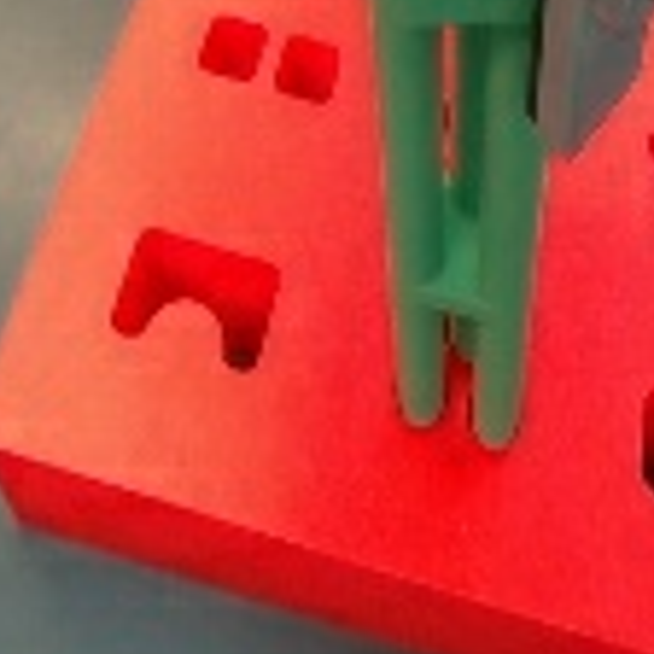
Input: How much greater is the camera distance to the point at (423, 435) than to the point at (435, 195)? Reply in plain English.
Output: The extra depth of the point at (423, 435) over the point at (435, 195) is 0.069 meters.
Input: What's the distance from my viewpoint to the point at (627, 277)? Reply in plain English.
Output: Seen from the camera, the point at (627, 277) lies at a depth of 0.261 meters.
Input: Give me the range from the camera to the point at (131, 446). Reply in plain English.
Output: The image puts the point at (131, 446) at a depth of 0.243 meters.
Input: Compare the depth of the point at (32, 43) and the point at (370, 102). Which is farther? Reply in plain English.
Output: Depth comparison of the point at (32, 43) and the point at (370, 102): the farther is the point at (32, 43).
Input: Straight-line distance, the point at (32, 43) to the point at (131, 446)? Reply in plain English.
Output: The straight-line distance between the point at (32, 43) and the point at (131, 446) is 0.162 meters.
